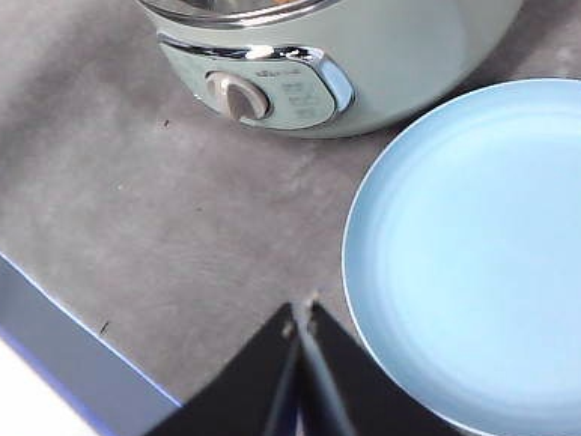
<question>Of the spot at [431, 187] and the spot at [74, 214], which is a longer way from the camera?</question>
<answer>The spot at [74, 214]</answer>
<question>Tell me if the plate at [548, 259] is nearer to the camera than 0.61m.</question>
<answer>Yes</answer>
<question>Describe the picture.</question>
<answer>A pale green electric cooker with a dial and a light blue plate sit on a grey surface, with dark gripper fingers at the bottom edge.</answer>
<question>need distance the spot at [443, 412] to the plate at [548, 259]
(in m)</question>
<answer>Around 0.099m</answer>
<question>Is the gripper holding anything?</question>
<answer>No, the gripper does not appear to be holding anything.</answer>
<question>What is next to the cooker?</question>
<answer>A round, light blue plate is next to the cooker.</answer>
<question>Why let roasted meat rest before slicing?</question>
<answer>Resting helps the meat keep more of its juices when it is cut.</answer>
